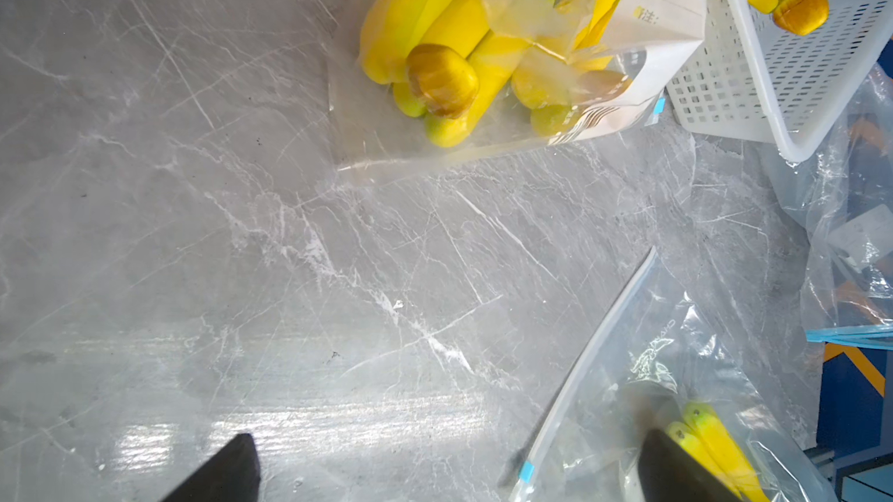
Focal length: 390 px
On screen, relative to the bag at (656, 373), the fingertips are lower.
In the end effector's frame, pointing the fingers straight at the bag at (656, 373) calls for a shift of 219 mm right and 229 mm down.
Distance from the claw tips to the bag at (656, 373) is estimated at 402 mm.
